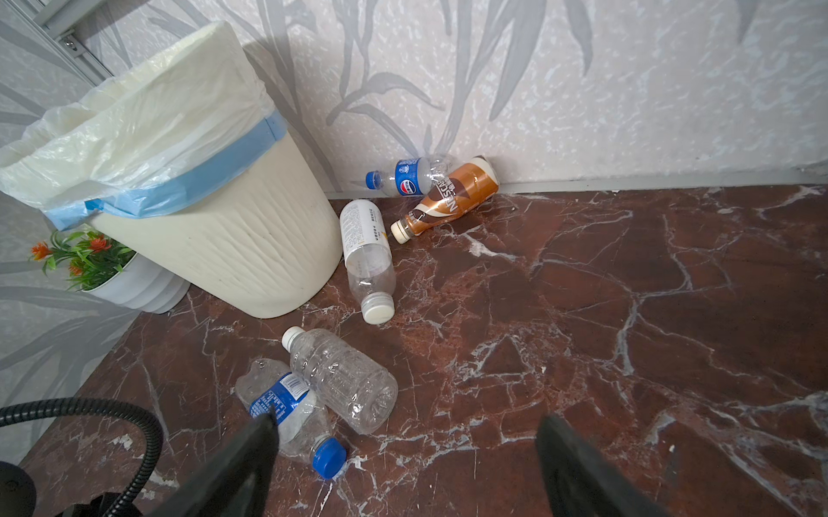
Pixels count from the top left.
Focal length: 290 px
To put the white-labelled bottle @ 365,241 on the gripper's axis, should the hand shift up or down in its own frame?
down

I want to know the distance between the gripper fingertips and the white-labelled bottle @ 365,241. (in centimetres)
31.3

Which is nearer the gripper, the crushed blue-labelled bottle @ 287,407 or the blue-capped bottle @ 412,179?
crushed blue-labelled bottle

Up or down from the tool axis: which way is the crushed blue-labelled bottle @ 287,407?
down

